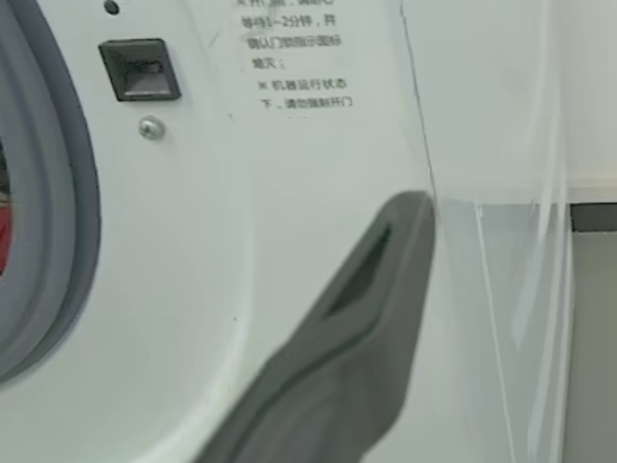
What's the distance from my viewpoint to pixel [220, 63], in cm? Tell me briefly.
The estimated depth of pixel [220, 63] from the camera is 26.0 cm.
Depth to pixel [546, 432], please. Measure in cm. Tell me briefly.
In camera coordinates, pixel [546, 432] has a depth of 55.7 cm.
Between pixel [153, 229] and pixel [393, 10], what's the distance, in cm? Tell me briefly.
A straight line from pixel [153, 229] to pixel [393, 10] would be 15.1 cm long.
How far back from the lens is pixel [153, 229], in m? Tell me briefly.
The z-distance from the camera to pixel [153, 229] is 0.341 m.
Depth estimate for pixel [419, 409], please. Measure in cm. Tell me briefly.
Pixel [419, 409] sits 32.7 cm from the camera.
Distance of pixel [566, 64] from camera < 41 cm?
no
